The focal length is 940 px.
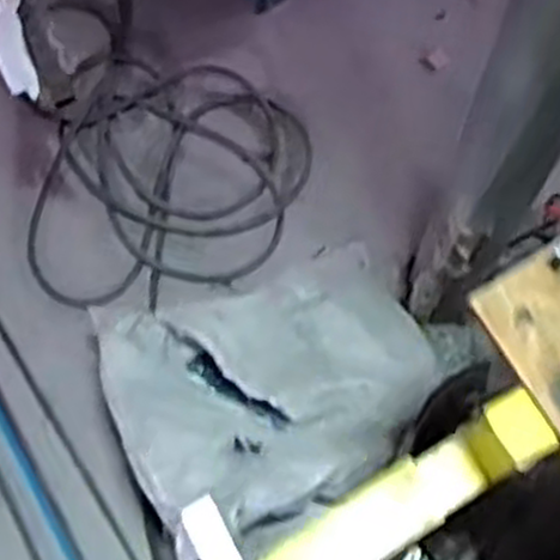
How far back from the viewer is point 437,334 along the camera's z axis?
162.5 centimetres

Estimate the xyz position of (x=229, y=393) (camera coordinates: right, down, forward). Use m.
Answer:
(-0.073, 0.160, 1.422)

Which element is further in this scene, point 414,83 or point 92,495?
point 414,83

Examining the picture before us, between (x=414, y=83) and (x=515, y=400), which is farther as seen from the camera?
(x=414, y=83)

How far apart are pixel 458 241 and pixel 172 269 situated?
725mm

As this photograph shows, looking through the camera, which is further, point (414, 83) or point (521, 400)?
point (414, 83)

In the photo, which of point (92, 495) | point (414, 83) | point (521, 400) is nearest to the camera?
point (521, 400)

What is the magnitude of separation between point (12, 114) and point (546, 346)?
1.363 metres

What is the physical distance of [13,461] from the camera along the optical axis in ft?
5.531

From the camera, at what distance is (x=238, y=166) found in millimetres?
1756

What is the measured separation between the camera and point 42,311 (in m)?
1.730

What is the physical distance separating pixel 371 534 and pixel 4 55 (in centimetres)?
81.5

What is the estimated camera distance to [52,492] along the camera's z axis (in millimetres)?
1659

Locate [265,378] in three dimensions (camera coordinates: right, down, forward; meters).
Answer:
(-0.020, 0.134, 1.360)

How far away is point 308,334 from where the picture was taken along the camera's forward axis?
1422 mm

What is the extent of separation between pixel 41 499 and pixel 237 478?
19.50 inches

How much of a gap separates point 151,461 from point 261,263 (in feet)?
1.464

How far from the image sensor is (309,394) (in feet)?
4.463

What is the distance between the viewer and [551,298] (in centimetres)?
71.2

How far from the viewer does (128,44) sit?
6.335 feet

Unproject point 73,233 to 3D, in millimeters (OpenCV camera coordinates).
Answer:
(-378, -88, 1750)

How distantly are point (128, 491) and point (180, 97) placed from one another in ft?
2.362

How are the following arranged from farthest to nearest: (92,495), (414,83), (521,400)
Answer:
(414,83)
(92,495)
(521,400)
